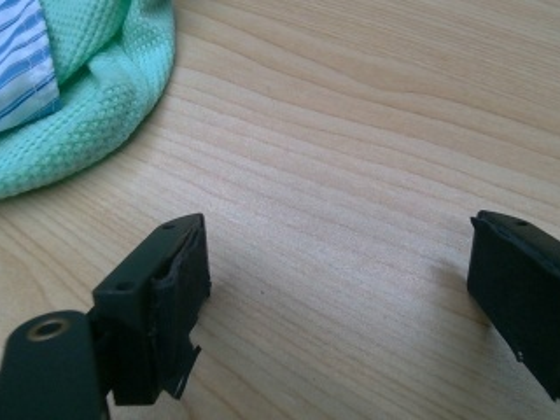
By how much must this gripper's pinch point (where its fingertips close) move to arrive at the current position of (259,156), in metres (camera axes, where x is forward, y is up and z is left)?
(0.019, 0.025, 0.024)

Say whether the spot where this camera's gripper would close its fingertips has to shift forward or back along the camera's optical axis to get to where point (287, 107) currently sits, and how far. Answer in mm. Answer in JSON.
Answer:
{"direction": "forward", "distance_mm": 29}

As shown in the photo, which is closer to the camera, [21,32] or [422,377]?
[422,377]

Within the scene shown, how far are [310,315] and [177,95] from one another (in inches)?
3.77

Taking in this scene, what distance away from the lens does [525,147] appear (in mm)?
126

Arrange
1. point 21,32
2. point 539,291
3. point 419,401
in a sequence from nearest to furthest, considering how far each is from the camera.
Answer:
point 539,291
point 419,401
point 21,32

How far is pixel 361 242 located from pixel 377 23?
0.341ft

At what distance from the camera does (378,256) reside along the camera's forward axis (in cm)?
11.1

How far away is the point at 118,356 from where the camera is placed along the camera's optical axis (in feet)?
0.216

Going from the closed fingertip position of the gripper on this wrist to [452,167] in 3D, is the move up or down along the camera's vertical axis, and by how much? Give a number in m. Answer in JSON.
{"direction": "up", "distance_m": 0.021}

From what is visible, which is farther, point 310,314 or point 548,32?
point 548,32

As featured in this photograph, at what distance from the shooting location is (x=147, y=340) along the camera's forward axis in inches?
2.58

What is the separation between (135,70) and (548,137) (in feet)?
0.506

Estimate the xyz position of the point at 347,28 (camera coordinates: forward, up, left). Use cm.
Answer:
(16.0, 7.8, -2.9)

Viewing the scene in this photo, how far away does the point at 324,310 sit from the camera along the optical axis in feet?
0.343

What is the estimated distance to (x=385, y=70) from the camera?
147 mm

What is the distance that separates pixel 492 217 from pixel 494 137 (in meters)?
0.061

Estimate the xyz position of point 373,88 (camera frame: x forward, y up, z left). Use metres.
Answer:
(0.143, 0.047, -0.036)

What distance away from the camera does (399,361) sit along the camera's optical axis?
97 mm

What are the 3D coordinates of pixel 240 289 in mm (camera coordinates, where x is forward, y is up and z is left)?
(108, -22, 11)

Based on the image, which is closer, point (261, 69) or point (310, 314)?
point (310, 314)

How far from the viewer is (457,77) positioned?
0.471 ft

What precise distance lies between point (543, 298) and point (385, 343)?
0.044 metres

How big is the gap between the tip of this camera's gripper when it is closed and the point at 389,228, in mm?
17

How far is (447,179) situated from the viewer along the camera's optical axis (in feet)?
0.401

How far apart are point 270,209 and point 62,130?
0.246 ft

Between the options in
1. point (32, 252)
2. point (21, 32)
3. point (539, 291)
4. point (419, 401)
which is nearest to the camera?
point (539, 291)
